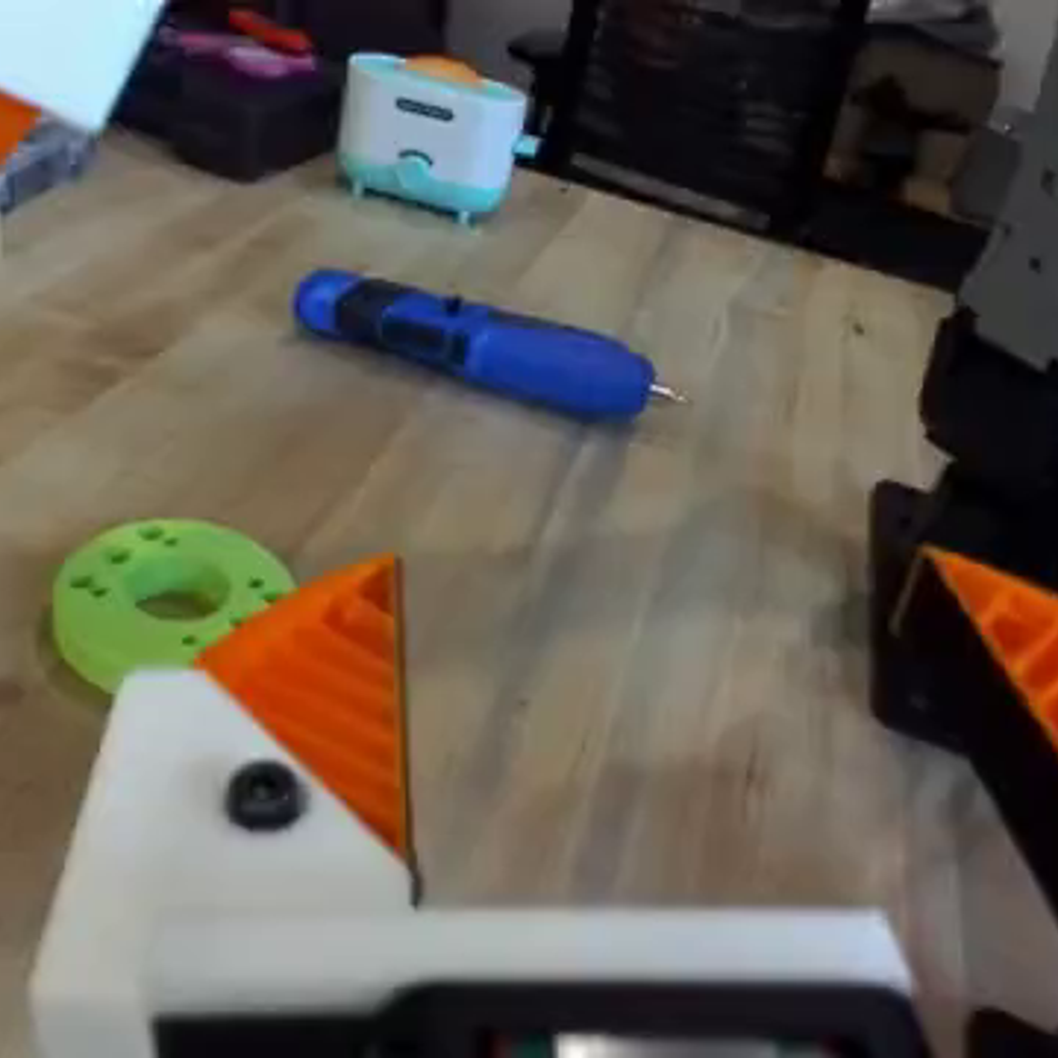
Q1. What's the biggest dimension of the screwdriver?
A) 0.142 meters
B) 0.378 meters
C) 0.232 meters
A1. C) 0.232 meters

Q2. Can you tell how far the screwdriver is from the camera?
A) 0.572 meters
B) 0.810 meters
A2. A) 0.572 meters

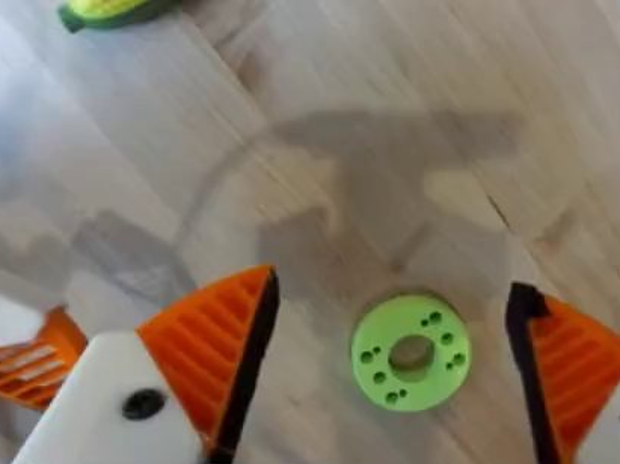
Q3. Can you tell how far the small black screw @ (142, 406) is from the camera?
A) 0.056 meters
B) 0.094 meters
C) 0.159 meters
D) 0.033 meters
A3. C) 0.159 meters

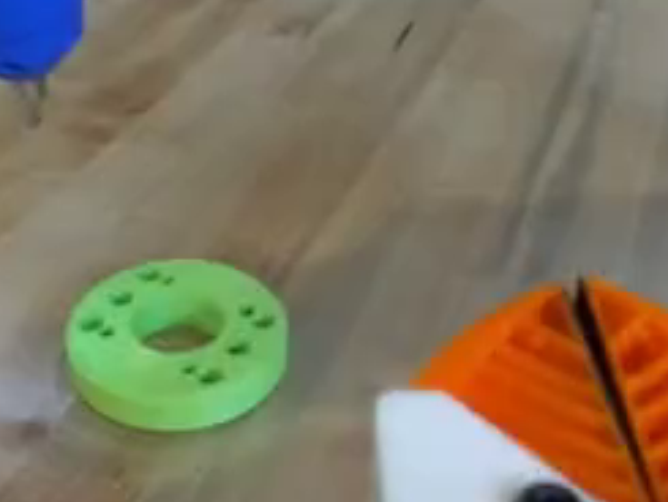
Q4. Can you tell how far the green disc is from the camera?
A) 0.419 meters
B) 0.201 meters
C) 0.046 meters
D) 0.096 meters
A4. A) 0.419 meters

